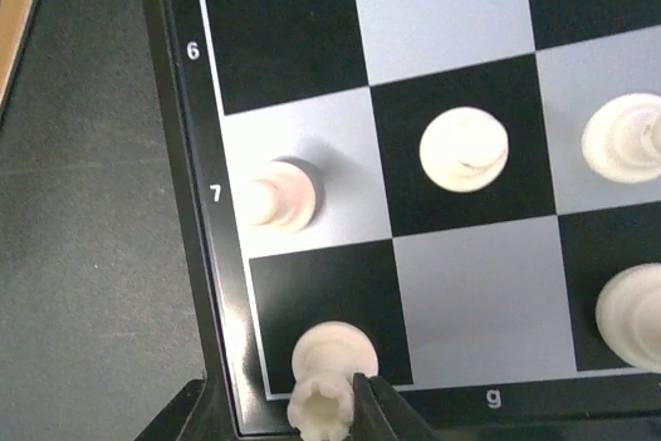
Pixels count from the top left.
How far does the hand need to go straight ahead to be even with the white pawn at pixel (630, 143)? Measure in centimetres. 1.3 centimetres
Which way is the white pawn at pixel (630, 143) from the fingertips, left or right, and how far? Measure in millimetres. 60 millimetres right
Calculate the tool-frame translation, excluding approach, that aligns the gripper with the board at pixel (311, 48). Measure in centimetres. 0.5 centimetres right, 6.1 centimetres up
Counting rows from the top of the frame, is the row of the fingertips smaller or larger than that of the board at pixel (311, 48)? Larger
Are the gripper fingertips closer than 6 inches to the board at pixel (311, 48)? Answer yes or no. Yes
